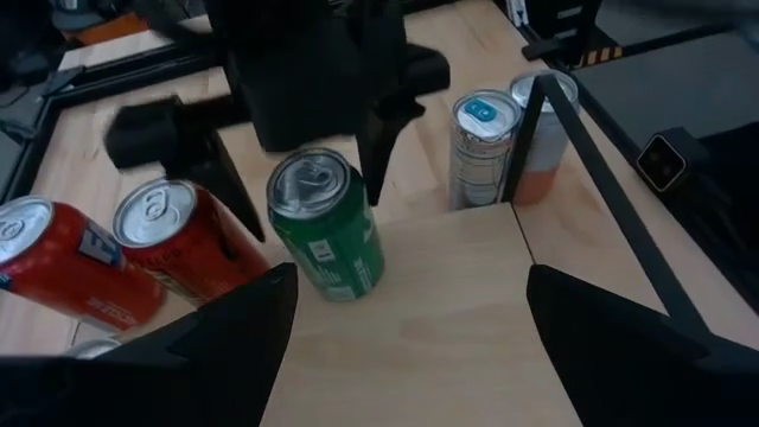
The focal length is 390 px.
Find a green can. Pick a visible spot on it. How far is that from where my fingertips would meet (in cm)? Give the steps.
Where the fingertips would meet: at (418, 284), depth: about 11.0 cm
Green can: at (320, 211), depth: about 22.6 cm
Ahead = object depth - fingertip depth = 22.6 - 11.0 = 11.6 cm
Right of the fingertips: about -4.6 cm
Down from the fingertips: about -2.2 cm
Straight-line distance = sqrt(ahead^2 + right^2 + down^2) = sqrt(11.6^2 + (-4.6)^2 + (-2.2)^2) = 12.7 cm
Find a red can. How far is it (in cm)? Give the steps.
Pixel: (67, 268)
Edge pixels: (59, 309), (94, 222)
Apparent size = sqrt((94 - 59)^2 + (309 - 222)^2) = 94 px
True size: about 6.6 cm
Distance from the camera = focal length * true size / apparent size = 390 * 6.6 / 94 = 27.4 cm
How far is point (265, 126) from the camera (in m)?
0.155
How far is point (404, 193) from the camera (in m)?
0.427
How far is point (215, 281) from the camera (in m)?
0.268
